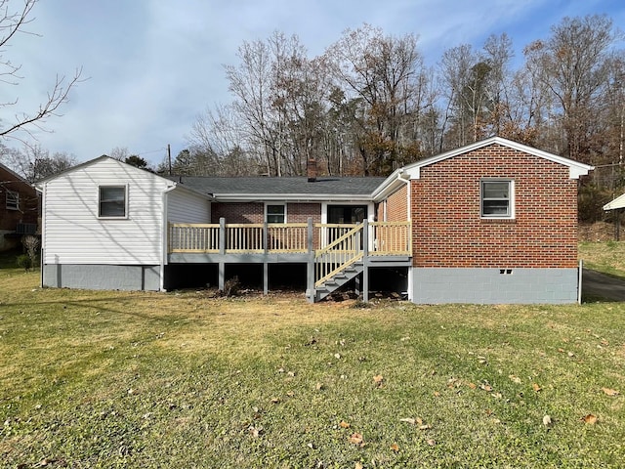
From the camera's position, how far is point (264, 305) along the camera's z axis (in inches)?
359

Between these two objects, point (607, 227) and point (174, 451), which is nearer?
point (174, 451)

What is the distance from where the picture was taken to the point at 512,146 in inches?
360

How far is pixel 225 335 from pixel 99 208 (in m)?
7.52

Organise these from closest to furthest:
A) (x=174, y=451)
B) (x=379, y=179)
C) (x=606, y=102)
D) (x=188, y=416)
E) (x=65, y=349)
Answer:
(x=174, y=451)
(x=188, y=416)
(x=65, y=349)
(x=379, y=179)
(x=606, y=102)

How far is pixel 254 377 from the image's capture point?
4477 mm

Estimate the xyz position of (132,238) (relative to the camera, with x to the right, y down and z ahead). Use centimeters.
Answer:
(-565, 14, 1102)

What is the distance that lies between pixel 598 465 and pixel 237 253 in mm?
9151

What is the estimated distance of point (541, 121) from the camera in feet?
85.9

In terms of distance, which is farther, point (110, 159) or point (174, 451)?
point (110, 159)

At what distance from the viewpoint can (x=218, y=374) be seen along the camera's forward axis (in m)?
4.56

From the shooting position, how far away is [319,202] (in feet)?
46.9

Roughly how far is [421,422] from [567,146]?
2872 cm

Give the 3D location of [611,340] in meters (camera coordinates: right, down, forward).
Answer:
(5.20, 1.84, 6.10)

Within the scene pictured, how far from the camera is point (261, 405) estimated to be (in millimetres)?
3748

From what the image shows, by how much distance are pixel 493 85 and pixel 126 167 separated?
2815 centimetres

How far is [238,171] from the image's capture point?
30375 mm

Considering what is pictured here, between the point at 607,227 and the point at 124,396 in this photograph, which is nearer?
the point at 124,396

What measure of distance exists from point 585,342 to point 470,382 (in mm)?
3160

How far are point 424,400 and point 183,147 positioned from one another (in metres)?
37.2

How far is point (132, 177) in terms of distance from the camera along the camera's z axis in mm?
11039

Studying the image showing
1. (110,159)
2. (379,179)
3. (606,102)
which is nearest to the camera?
(110,159)

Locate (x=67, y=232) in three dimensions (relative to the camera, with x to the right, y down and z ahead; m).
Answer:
(-7.72, -0.08, 11.09)
